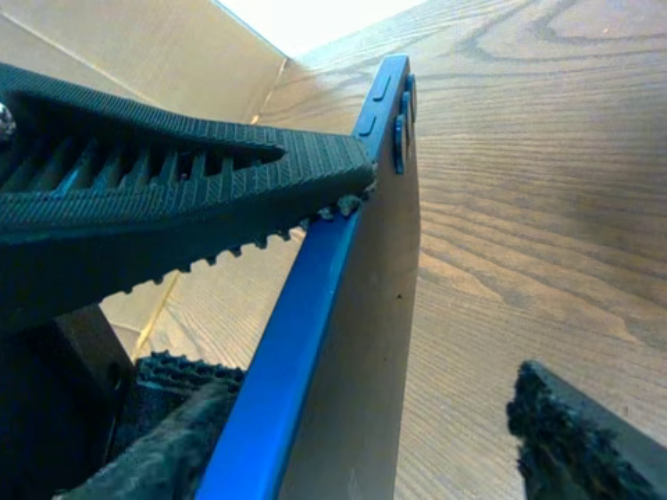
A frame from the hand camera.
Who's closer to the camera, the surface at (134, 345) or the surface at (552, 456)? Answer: The surface at (552, 456)
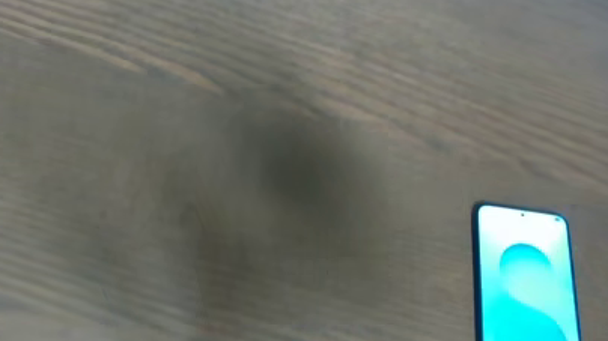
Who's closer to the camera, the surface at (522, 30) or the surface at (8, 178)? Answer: The surface at (8, 178)
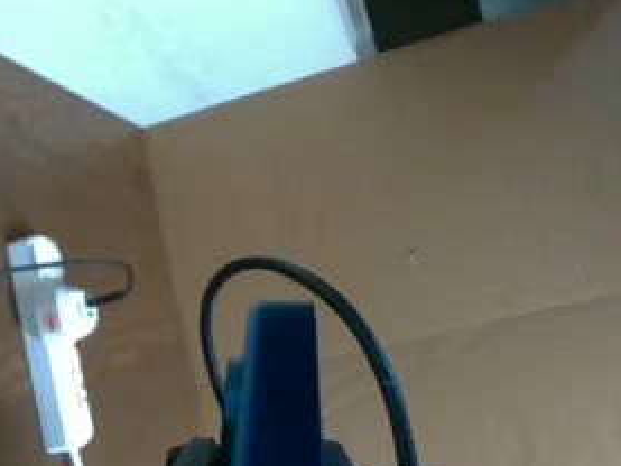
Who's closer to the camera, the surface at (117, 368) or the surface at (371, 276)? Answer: The surface at (117, 368)
